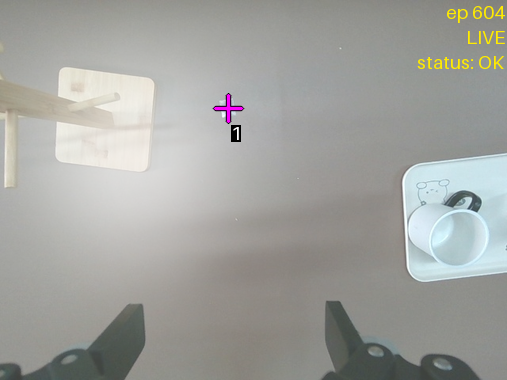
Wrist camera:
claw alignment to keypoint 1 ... left by 1 inch, up by 7 inches
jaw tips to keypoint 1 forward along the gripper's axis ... 15 inches
